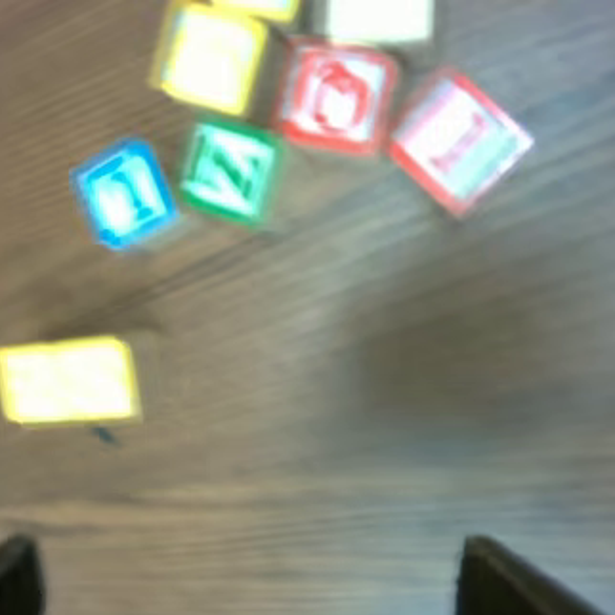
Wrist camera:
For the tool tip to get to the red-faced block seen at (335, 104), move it 0.026 metres to the right, 0.059 metres up and 0.131 metres forward.
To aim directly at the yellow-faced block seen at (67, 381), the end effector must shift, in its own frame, down.
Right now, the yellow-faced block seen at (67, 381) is 0.161 metres from the gripper tips.
